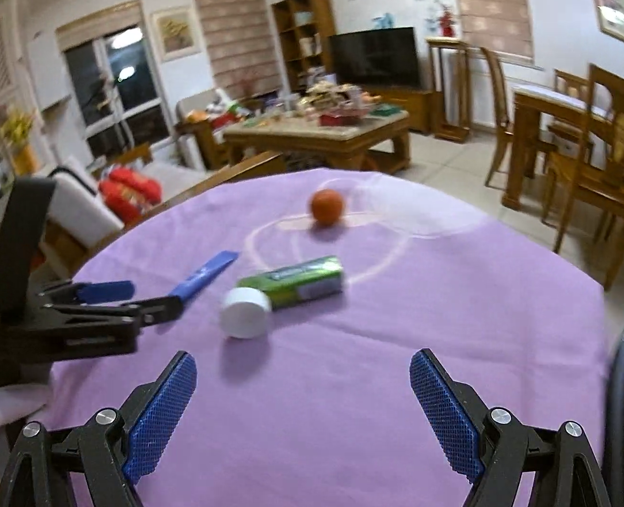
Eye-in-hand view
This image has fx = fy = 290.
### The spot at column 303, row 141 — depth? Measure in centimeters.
173.8 cm

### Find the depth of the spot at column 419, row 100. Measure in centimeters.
267.2 cm

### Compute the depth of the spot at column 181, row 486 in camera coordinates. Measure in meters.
0.122 m

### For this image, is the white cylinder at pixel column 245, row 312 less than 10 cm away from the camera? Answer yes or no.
No

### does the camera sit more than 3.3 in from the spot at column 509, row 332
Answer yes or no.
Yes

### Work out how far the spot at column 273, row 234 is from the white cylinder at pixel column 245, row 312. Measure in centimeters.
13.0 cm

